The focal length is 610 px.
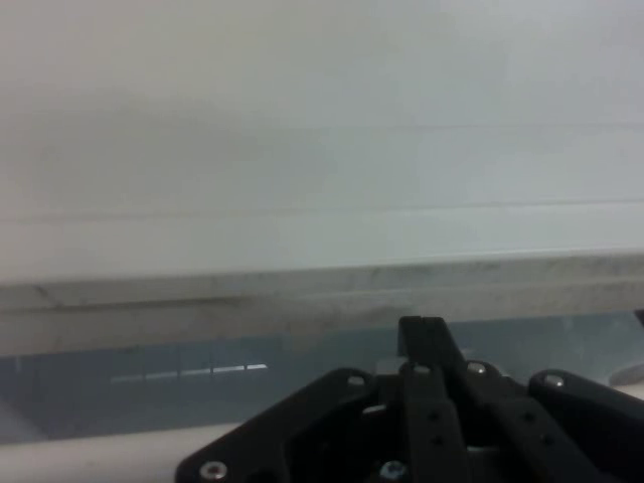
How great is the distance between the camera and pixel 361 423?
0.423ft

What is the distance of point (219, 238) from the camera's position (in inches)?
7.52

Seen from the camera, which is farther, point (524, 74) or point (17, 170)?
point (524, 74)

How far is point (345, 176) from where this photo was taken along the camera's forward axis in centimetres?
21.1

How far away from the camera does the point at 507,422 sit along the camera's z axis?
11.0 centimetres

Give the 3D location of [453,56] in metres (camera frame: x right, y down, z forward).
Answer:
(0.053, -0.075, 0.249)

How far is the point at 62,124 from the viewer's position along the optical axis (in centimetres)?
20.7

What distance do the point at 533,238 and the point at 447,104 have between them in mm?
65

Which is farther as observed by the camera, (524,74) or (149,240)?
(524,74)

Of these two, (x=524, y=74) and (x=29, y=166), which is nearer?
(x=29, y=166)

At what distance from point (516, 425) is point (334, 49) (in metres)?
0.174

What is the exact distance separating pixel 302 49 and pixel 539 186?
10.4cm

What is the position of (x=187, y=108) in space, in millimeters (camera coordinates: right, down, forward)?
(-48, -47, 218)

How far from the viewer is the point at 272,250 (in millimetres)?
191

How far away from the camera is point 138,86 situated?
21.9 cm

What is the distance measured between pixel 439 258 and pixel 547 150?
68mm

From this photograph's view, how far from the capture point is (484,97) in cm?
24.1

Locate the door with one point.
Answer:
(302, 287)
